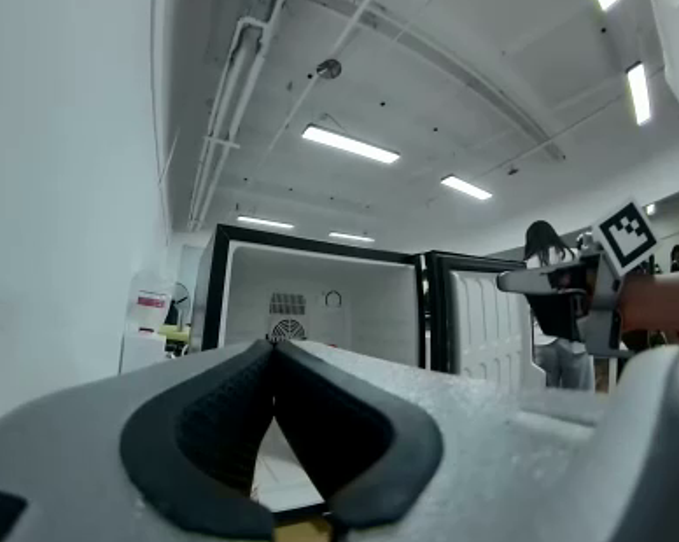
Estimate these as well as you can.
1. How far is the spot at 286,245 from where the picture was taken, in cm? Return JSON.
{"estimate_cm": 41.4}
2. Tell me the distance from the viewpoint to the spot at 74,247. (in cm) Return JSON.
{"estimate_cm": 54.5}
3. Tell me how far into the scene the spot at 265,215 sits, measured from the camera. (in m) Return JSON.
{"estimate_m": 5.447}
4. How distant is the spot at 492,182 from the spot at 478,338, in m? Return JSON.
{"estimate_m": 5.607}
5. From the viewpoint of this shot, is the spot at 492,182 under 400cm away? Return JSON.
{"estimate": false}
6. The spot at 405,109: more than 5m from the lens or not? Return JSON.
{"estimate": false}
